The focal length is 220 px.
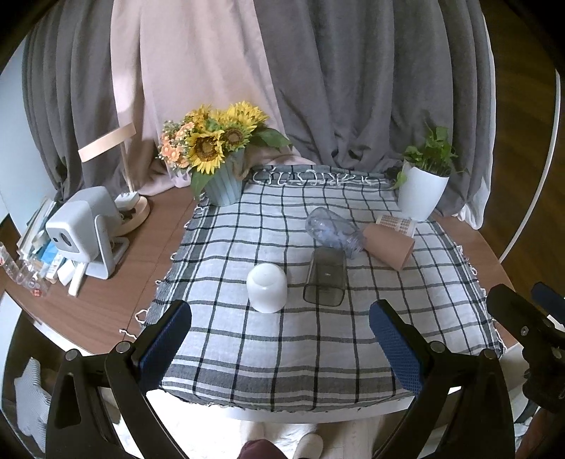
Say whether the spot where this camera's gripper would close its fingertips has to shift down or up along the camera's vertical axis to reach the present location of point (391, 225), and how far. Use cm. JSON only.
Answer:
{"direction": "up", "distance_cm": 6.7}

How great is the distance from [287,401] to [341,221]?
34.0 cm

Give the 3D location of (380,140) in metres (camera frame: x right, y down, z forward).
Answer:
(0.295, -0.291, 0.540)

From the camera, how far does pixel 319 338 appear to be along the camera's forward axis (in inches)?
12.44

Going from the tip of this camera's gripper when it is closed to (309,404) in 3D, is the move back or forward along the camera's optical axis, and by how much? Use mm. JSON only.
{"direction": "forward", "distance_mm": 108}

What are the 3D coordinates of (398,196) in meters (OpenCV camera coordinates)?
(0.383, -0.140, 0.623)

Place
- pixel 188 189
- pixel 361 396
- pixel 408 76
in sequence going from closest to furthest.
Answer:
pixel 361 396 → pixel 408 76 → pixel 188 189

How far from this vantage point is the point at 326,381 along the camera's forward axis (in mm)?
261

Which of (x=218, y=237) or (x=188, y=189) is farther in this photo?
(x=188, y=189)

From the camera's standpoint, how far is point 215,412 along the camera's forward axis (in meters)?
0.245

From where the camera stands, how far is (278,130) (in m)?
0.591

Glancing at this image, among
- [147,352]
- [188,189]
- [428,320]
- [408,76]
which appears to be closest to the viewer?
[147,352]

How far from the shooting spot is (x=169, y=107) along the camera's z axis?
478 millimetres

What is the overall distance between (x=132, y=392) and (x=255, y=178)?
0.677 m

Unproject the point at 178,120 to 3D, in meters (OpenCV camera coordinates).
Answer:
(-0.295, -0.344, 0.507)

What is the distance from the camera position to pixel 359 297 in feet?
1.209

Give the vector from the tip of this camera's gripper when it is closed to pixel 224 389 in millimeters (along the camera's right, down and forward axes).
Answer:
(-80, 183, 122)

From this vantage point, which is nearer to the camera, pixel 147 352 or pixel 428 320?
pixel 147 352

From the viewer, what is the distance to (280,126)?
63.0cm

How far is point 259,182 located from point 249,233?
0.240m

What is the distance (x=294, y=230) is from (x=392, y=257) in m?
0.230

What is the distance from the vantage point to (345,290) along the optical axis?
38.2cm

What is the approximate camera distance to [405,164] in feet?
1.573

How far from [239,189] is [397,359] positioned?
581mm

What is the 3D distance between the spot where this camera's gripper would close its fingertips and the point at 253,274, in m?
0.209

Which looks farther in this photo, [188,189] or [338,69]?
[188,189]

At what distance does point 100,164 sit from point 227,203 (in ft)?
2.037
